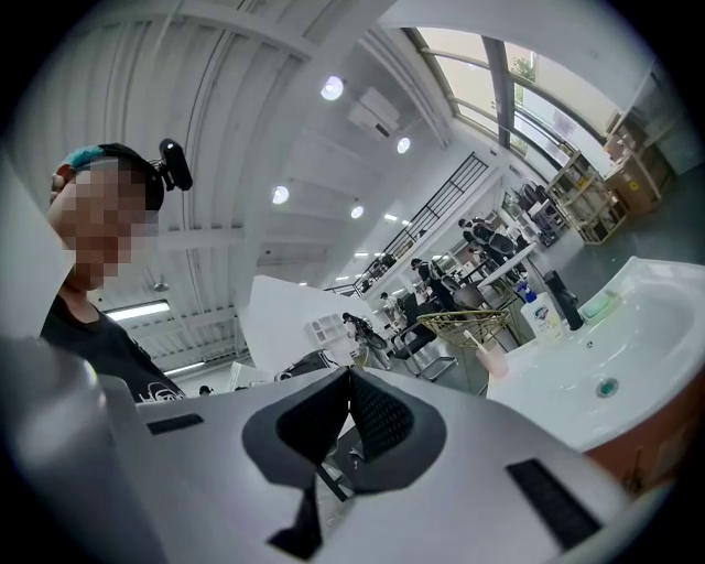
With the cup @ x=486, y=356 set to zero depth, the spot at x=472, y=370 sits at 0.83 meters.
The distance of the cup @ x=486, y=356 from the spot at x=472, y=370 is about 1.22 meters.
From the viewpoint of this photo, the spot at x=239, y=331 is 3.15 meters away.
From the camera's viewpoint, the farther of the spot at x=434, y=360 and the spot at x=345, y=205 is the spot at x=345, y=205.
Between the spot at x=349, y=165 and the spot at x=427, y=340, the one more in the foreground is the spot at x=427, y=340.
